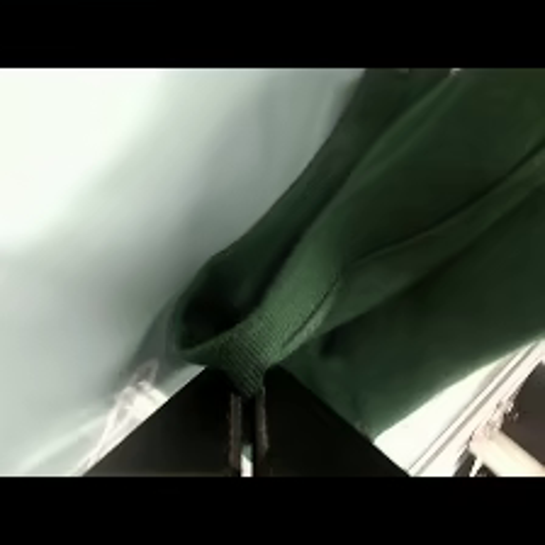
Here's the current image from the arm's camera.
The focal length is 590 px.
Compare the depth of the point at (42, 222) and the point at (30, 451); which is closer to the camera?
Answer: The point at (42, 222)
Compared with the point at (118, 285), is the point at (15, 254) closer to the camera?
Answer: Yep
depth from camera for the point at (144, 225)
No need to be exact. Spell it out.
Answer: Thirteen centimetres
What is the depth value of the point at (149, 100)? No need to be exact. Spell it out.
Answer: Twelve centimetres
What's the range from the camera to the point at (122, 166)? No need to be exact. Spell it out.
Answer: Twelve centimetres
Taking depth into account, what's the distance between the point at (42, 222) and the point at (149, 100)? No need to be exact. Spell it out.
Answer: Three centimetres
